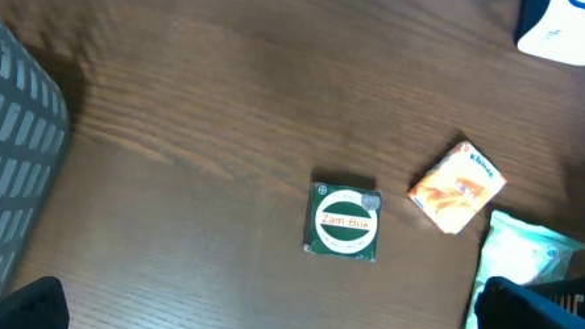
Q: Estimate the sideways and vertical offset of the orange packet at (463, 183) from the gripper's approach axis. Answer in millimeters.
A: To center the orange packet at (463, 183) on the tool axis, the gripper moves 181 millimeters to the right and 128 millimeters down.
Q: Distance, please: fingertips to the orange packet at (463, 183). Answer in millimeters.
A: 349 millimeters.
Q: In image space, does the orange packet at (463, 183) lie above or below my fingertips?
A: The orange packet at (463, 183) appears above the fingertips in the image.
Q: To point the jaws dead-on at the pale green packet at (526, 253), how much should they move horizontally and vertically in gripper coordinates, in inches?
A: Move the gripper 9.9 inches to the right and 7.8 inches down.
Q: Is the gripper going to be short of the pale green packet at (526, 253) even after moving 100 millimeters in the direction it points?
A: Yes.
